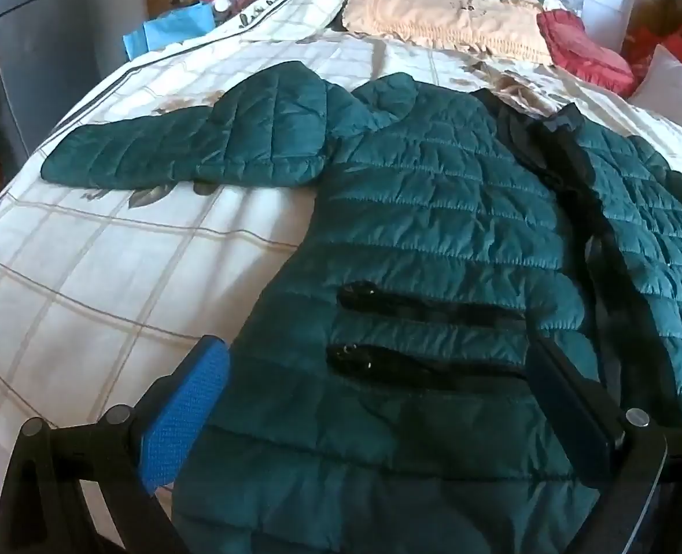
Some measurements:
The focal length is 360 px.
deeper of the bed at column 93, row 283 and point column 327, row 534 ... bed at column 93, row 283
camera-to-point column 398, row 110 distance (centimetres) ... 34.9
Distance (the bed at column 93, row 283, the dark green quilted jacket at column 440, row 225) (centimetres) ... 27.4
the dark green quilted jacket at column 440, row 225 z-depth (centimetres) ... 23.3
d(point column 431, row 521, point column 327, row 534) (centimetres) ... 4.2
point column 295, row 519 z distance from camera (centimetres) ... 12.4
